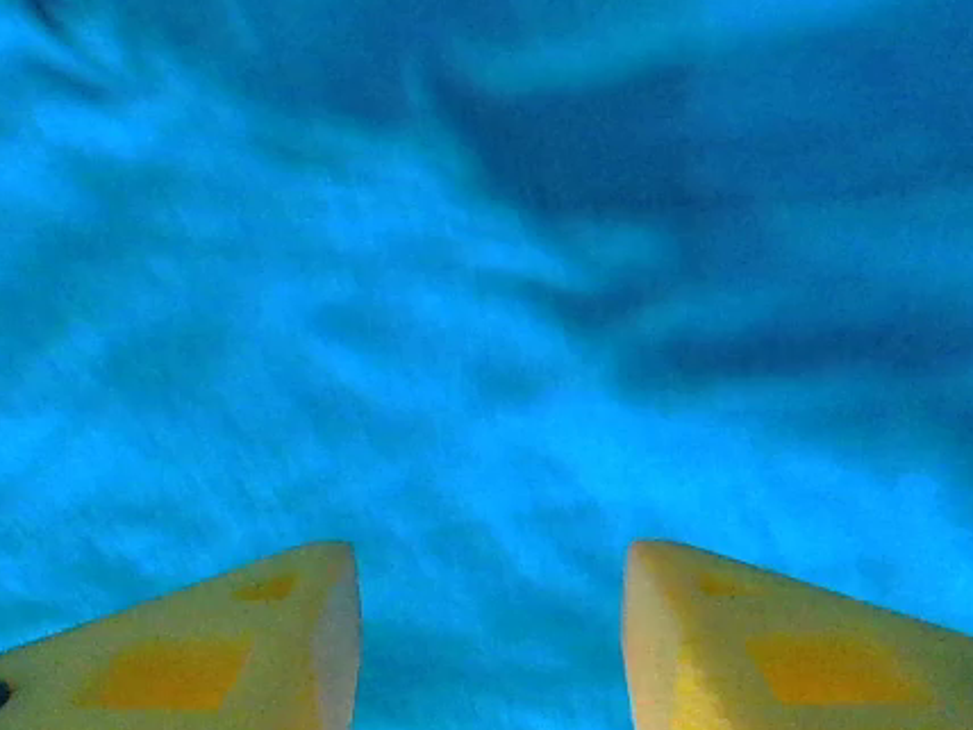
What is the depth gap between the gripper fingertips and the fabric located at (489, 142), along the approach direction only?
60 mm.

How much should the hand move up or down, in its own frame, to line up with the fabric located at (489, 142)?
Up: 28 mm.

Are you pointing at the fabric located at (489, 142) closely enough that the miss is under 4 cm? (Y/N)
Y.

